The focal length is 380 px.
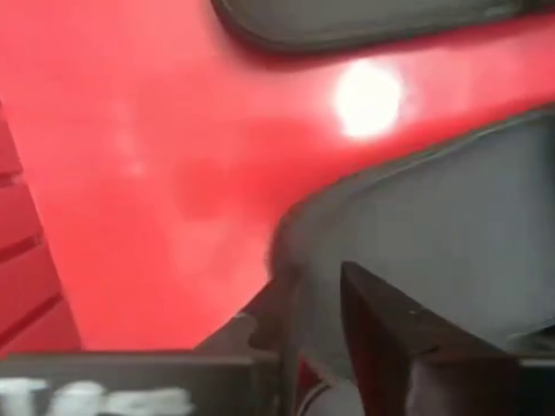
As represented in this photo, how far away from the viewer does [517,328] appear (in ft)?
0.624

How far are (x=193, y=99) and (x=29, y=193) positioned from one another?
94mm

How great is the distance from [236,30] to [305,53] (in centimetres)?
3.3

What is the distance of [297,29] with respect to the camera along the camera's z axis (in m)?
0.163

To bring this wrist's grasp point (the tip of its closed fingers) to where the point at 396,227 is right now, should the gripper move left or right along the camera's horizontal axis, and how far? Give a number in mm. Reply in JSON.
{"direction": "right", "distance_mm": 46}

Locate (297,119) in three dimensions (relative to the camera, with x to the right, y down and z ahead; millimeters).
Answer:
(10, -44, 188)

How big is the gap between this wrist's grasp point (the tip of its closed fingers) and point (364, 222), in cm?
8.0

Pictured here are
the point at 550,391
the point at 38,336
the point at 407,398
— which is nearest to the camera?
the point at 550,391

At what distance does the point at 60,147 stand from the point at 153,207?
0.052 meters

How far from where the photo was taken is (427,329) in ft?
0.215

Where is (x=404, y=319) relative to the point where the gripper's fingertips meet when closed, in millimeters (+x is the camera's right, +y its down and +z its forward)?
(11, 2, -39)

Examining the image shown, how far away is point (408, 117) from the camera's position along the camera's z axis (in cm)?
19.1

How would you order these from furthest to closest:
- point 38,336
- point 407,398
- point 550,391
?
point 38,336 → point 407,398 → point 550,391

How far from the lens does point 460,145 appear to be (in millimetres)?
186

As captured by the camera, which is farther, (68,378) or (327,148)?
(327,148)

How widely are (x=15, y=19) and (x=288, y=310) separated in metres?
0.190

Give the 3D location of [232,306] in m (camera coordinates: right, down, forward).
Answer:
(-0.024, 0.053, 0.204)

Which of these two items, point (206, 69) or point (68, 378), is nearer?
point (68, 378)

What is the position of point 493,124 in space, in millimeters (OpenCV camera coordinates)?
(105, -41, 180)

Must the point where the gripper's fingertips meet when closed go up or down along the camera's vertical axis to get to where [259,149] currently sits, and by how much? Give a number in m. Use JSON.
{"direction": "up", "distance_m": 0.048}

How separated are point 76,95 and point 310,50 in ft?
0.370

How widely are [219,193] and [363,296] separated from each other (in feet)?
0.406

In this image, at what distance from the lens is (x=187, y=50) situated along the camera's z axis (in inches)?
7.10

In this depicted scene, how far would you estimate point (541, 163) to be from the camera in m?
0.186

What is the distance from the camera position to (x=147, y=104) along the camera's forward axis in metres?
0.184

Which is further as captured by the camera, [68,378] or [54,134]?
[54,134]

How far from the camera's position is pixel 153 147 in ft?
0.615
